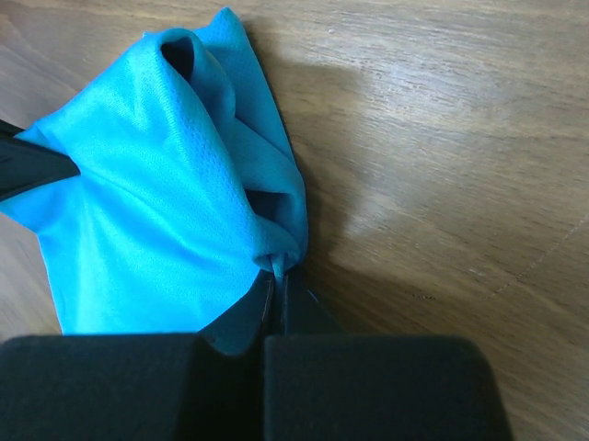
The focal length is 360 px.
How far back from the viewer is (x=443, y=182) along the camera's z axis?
0.358 ft

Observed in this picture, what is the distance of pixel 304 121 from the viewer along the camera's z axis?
0.439ft

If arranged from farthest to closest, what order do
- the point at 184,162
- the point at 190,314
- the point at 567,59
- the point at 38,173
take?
the point at 38,173 > the point at 190,314 > the point at 184,162 > the point at 567,59

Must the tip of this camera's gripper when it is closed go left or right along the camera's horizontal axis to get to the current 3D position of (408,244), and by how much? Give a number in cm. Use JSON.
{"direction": "right", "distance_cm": 4.3}

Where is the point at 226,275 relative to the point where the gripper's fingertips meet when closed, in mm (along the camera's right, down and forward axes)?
(-25, 4, 10)

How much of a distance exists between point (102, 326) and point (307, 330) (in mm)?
180

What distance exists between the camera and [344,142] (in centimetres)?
12.6

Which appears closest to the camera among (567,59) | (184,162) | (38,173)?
(567,59)

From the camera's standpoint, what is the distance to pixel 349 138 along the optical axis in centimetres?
12.5

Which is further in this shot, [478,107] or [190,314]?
[190,314]

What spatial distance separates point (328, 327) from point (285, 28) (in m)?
0.11

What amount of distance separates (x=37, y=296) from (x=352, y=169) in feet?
1.31

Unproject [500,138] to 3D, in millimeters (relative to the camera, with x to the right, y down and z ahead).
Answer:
(55, -23, 98)

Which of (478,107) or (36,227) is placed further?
(36,227)

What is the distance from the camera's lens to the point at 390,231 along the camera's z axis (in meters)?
0.12

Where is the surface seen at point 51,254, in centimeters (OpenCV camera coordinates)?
(-16.9, 2.2, 24.6)

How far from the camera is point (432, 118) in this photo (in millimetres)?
107

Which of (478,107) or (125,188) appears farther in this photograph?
(125,188)

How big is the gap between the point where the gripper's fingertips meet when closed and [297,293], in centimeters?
4.2

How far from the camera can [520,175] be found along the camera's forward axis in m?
0.10

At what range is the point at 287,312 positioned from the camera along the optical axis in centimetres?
9.2

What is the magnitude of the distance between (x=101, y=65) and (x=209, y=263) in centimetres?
13.9

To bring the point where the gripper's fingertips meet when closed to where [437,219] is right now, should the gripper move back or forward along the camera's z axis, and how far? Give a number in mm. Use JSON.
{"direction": "back", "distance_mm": 36}

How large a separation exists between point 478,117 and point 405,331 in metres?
0.07

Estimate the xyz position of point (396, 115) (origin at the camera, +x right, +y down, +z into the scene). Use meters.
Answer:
(0.031, -0.034, 0.113)

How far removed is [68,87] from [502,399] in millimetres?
288

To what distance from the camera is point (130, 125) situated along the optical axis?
0.16 m
